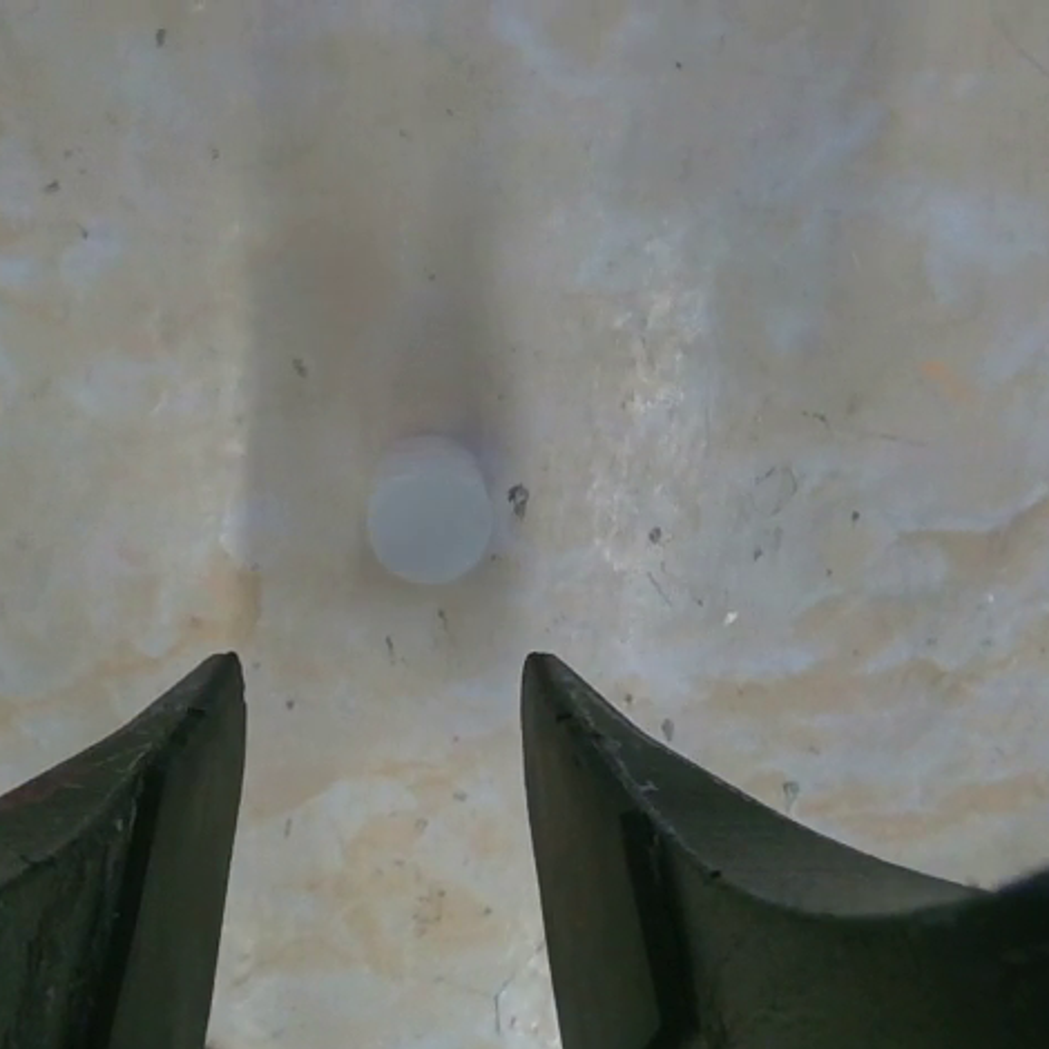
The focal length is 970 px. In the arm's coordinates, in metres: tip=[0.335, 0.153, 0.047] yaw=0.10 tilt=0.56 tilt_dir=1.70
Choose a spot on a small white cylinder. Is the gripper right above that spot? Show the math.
Small white cylinder: pixel (431, 507)
Going straight down, the gripper lands at: (389, 601)
Error right in the image: about 0.007 m
Error up in the image: about 0.023 m
Image right, in the arm's axes = (cos(yaw), sin(yaw)) = (cos(0.10), sin(0.10)) = (0.995, 0.100)
Image up, in the arm's axes = (-sin(yaw), cos(yaw)) = (-0.100, 0.995)
Move = error right * image right + error up * image up = 0.007 * (0.995, 0.100) + 0.023 * (-0.100, 0.995) = (0.005, 0.024) m
Goal = tip + move = (0.335, 0.153) + (0.005, 0.024) = (0.340, 0.177) m
Distance to move = sqrt(0.005^2 + 0.024^2) = 0.025 m
Lined up (within 0.02 m)? 0.025 >= 0.02, so no
